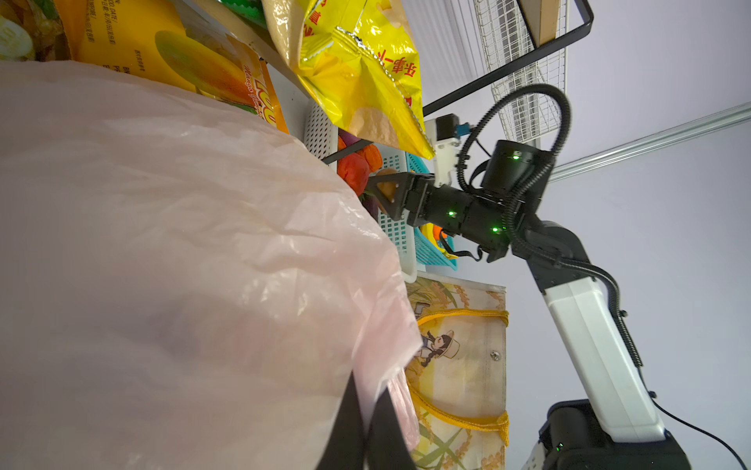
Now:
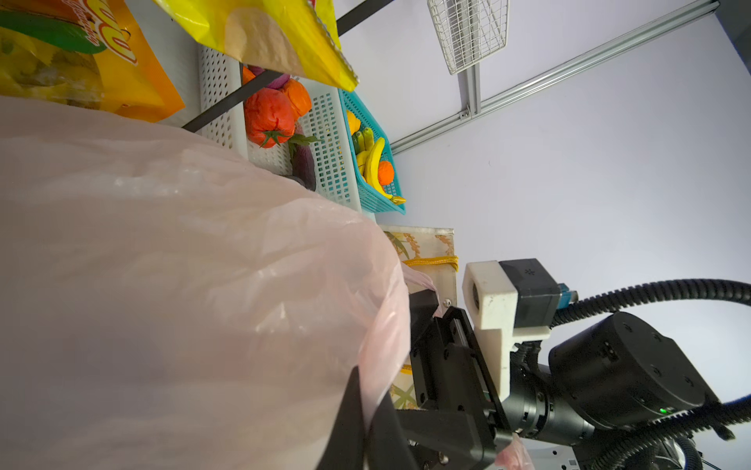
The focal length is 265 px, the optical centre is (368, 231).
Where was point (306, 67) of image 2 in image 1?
[400, 142]
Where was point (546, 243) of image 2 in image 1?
hidden
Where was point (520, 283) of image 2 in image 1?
moved
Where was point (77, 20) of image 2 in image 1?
[254, 105]
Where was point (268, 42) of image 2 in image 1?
[378, 127]
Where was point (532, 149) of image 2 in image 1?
[599, 221]
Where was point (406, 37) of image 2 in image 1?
[470, 113]
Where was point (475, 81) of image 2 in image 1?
hidden
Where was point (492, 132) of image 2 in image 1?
[553, 201]
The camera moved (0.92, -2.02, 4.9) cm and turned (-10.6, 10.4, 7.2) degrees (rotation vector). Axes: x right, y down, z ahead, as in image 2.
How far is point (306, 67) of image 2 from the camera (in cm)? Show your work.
Same point in image 1: (400, 142)
Lens distortion: small, but non-square pixels can throw off triangulation
Depth by eye ≈ 12.4 cm
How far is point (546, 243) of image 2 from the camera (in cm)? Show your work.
Same point in image 1: hidden, so can't triangulate
Depth by eye ≈ 73.3 cm
